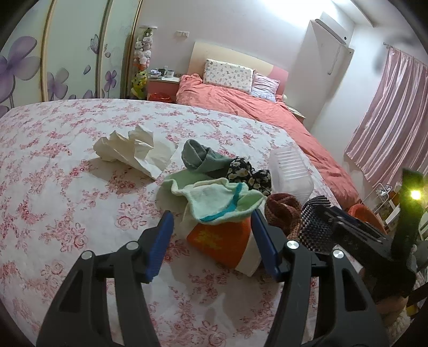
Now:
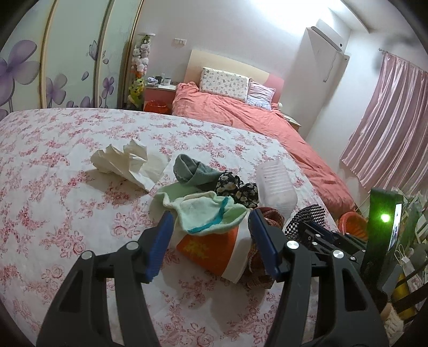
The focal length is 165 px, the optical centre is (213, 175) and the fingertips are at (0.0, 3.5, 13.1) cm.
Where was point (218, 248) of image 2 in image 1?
[233, 237]
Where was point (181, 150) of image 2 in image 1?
[188, 137]
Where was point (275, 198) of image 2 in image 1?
[290, 185]
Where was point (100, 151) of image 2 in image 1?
[103, 138]
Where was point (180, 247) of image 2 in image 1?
[191, 237]
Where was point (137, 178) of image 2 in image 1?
[143, 165]
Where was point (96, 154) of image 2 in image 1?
[99, 142]
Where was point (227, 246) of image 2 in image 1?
[242, 235]
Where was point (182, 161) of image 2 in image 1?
[191, 146]
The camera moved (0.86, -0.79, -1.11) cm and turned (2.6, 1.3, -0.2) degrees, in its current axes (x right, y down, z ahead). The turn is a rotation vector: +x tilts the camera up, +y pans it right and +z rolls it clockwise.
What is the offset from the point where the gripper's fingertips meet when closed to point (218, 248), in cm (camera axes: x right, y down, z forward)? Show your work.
Match in image 1: (233, 237)
Lens distortion: small
Corrected for the turn = (233, 237) rotated by (-2.6, -1.3, 0.2) degrees = (229, 246)
Shift in x = 229 − 218 = 11 px
Pixels from centre = 229 − 213 = 16 px
Depth = (focal length × move right − pixels from centre × move ahead) ÷ shift = (165 × 0.86 − 16 × (-1.11)) ÷ 11 = (141.9 − (-17.76)) ÷ 11 = 159.66 ÷ 11 = 14.5 cm
Right of the camera ≈ 0.5 cm
Down from the camera ≈ 6.9 cm
From the fingertips = (right, down, depth) − fingertips = (0.5, 6.9, 14.5) − (0.0, 3.5, 13.1) = (0.5, 3.4, 1.4) cm
Between the fingers? no
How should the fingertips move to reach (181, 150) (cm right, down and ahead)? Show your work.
Match in image 1: (188, 137)
Lens distortion: small
Corrected for the turn = (188, 137) rotated by (-2.6, -1.3, 0.2) degrees = (185, 145)
Shift in y = 145 − 150 = -5 px, too small to triangulate
Estimated depth ≈ 31.2 cm
Right of the camera ≈ -6.2 cm
Down from the camera ≈ -4.8 cm
From the fingertips = (right, down, depth) − fingertips = (-6.2, -4.8, 31.2) − (0.0, 3.5, 13.1) = (-6.2, -8.3, 18.1) cm
Between the fingers? no
